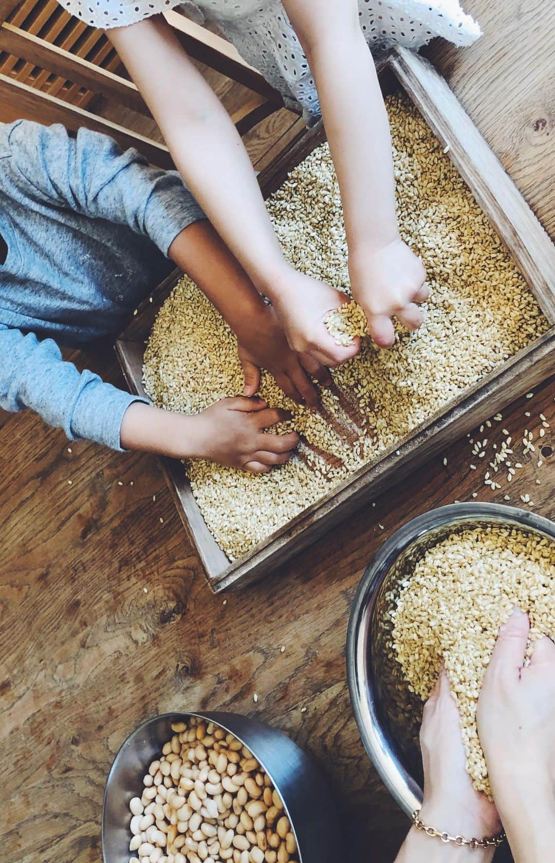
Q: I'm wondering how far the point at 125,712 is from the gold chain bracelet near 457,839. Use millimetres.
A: 331mm.
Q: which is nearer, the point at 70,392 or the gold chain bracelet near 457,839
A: The gold chain bracelet near 457,839.
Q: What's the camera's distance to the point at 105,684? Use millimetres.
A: 862mm.
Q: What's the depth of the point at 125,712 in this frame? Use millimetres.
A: 853mm.
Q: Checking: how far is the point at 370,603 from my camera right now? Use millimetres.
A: 680mm.
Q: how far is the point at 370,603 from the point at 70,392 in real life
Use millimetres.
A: 297mm.
